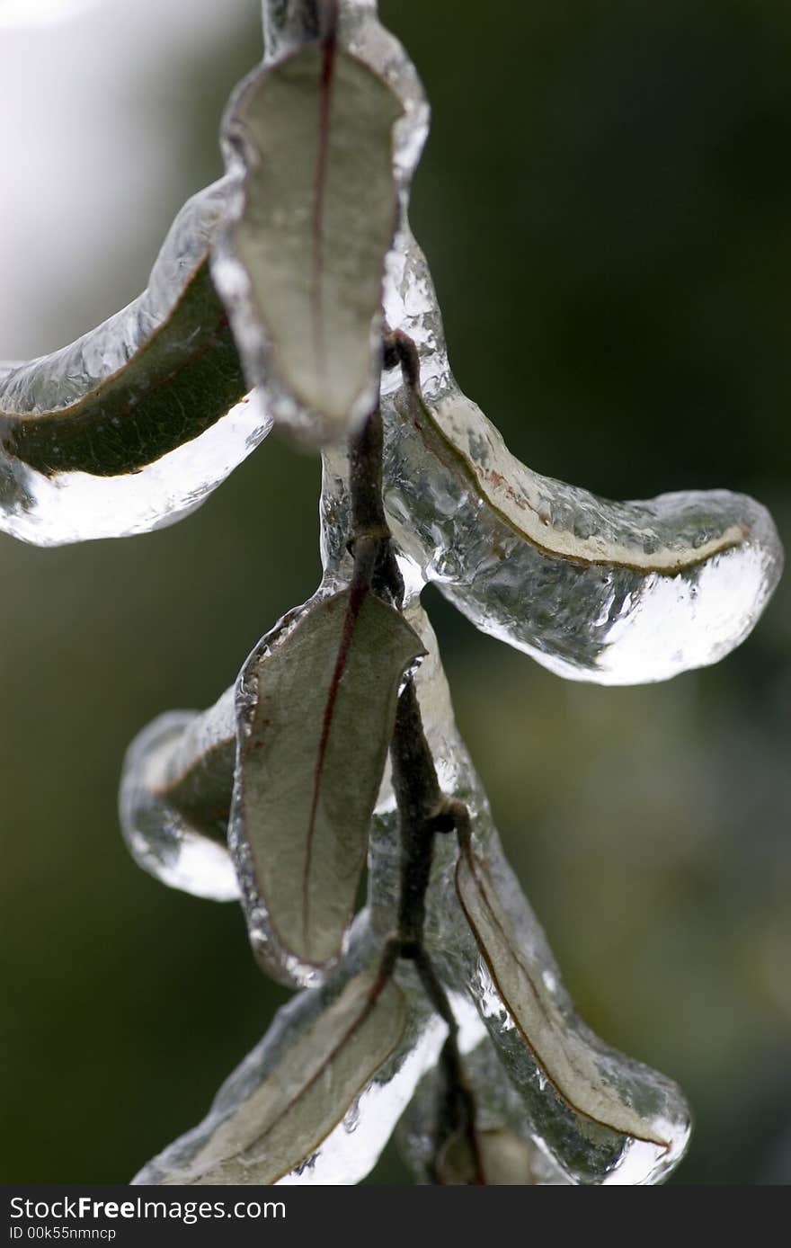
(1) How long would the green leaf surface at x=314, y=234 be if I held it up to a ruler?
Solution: About 35 mm
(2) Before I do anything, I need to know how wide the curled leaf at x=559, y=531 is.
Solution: About 19 mm
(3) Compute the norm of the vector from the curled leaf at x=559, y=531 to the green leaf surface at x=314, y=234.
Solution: About 56 mm
